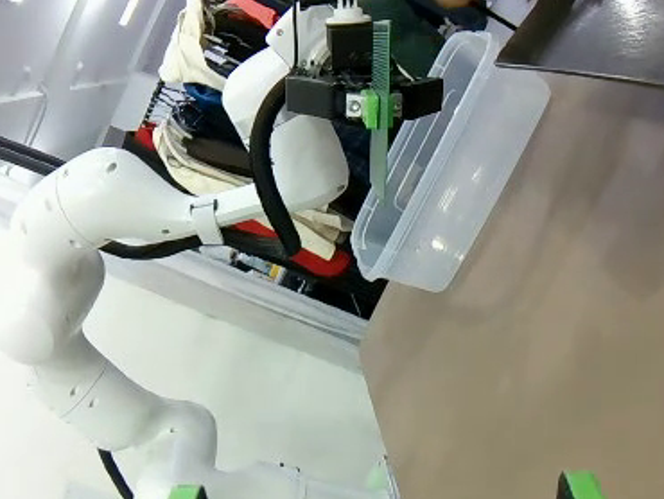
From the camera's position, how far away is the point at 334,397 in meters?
2.143

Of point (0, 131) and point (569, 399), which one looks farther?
point (0, 131)

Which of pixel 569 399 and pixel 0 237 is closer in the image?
pixel 569 399

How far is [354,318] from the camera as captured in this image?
253.3cm

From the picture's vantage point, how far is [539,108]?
725 mm

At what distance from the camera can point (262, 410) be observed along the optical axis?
6.905 feet

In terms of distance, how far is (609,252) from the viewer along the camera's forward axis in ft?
1.662

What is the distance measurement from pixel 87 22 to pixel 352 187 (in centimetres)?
316.0

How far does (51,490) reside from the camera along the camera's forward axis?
2096 millimetres

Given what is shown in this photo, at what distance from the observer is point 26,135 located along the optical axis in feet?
13.081

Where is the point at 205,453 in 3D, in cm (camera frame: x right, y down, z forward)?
(-19.4, 30.4, 93.5)

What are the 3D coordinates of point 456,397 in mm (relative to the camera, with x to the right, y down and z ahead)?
(130, 154, 659)

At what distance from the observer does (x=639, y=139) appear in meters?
0.524

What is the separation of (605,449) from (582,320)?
0.126 m

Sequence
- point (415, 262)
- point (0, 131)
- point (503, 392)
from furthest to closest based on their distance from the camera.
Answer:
point (0, 131), point (415, 262), point (503, 392)

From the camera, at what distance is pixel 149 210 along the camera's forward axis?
27.36 inches

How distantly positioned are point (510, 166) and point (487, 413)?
306 mm

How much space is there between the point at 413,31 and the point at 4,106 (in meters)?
2.706

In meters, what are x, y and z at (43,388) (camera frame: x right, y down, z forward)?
(-0.384, 0.177, 0.791)

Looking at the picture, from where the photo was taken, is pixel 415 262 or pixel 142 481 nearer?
pixel 415 262

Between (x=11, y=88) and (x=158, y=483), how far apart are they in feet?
10.839

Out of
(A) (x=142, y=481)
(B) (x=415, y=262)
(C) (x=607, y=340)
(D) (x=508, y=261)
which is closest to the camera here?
(C) (x=607, y=340)

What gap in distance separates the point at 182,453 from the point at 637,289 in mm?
690
